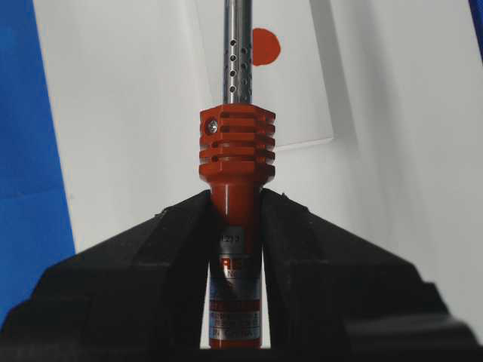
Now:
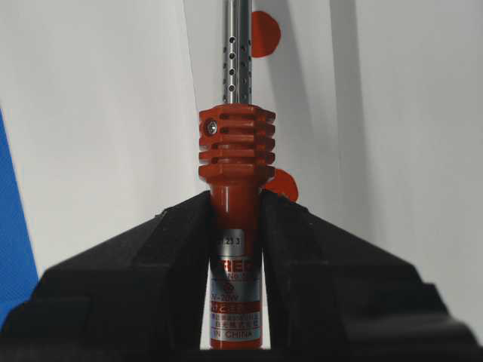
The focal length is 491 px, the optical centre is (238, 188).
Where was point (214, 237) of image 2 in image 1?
moved
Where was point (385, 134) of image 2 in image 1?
[345, 22]
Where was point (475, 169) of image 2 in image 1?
[425, 45]
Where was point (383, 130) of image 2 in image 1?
[343, 19]
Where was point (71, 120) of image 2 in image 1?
[86, 30]
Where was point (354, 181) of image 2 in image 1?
[323, 61]
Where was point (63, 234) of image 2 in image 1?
[76, 126]
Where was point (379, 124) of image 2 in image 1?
[339, 14]
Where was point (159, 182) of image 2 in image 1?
[159, 75]
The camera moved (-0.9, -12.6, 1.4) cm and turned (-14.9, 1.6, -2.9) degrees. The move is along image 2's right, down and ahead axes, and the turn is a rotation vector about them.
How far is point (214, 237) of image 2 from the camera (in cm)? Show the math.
Match in image 1: it moved, so can't triangulate
Depth ≈ 15.0 cm
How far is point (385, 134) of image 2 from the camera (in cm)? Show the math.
Match in image 1: (345, 22)
Lens distortion: small
With the camera's turn undone = (345, 22) rotated by (14.9, -1.6, 2.9) degrees = (357, -130)
Shift in y = -130 − 134 = -264 px
Pixels from centre = -130 − 188 = -318 px
Depth = (focal length × move down − pixels from centre × move ahead) / shift = (491 × (-12.6) − (-318) × 1.4) / (-264) = (-6186.6 − (-445.2)) / (-264) = -5741.4 / (-264) = 21.7 cm
